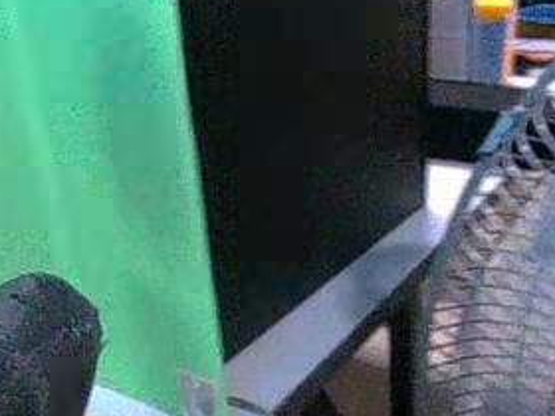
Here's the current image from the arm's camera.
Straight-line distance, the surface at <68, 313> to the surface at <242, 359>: 29.2 cm.
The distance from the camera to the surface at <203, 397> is 33.9 cm.
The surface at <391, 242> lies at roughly 50.4 cm from the camera.
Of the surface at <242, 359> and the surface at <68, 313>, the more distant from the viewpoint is the surface at <242, 359>.
